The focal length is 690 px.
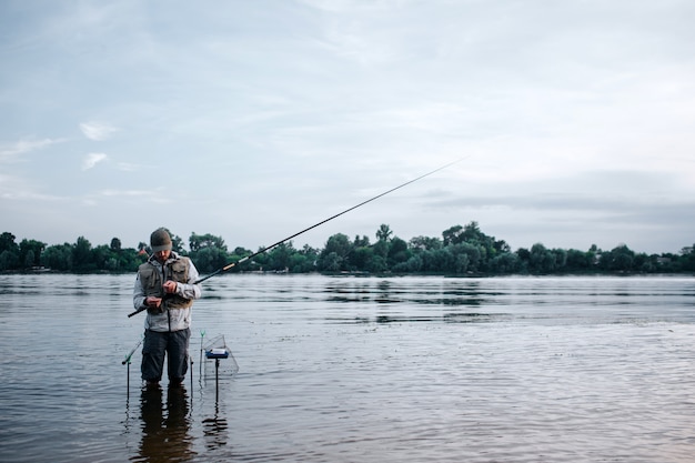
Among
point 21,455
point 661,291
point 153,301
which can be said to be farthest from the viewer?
point 661,291

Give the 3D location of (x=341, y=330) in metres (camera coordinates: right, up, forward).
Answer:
(-0.22, -3.49, 24.33)

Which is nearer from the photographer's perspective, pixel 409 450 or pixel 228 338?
pixel 409 450

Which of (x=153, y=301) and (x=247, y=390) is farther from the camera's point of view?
(x=247, y=390)

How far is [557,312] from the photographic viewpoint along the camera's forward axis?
35594 mm

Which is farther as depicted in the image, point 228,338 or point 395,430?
point 228,338

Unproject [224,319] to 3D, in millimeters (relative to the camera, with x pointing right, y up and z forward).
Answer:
(-5339, -3817, 30016)

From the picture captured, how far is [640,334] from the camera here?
22.9 meters

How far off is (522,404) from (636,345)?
10.1 m

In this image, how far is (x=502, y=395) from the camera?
1179 centimetres

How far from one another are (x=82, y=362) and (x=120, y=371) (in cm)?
182

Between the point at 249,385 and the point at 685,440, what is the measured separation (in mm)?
7288

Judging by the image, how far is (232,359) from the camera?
14172 millimetres

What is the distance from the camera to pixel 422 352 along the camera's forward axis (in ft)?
58.2

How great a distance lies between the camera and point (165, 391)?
11.8 m

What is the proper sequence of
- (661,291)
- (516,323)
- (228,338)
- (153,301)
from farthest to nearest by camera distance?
1. (661,291)
2. (516,323)
3. (228,338)
4. (153,301)

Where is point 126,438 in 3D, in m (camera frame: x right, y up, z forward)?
(-2.82, -2.63, 8.79)

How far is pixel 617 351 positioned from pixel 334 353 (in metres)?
7.46

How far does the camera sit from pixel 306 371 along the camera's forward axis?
14.6 metres

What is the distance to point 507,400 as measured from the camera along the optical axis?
11406 mm

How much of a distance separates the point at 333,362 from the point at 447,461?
8.18m

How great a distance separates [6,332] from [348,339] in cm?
1098

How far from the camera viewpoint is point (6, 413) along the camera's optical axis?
10.2 metres
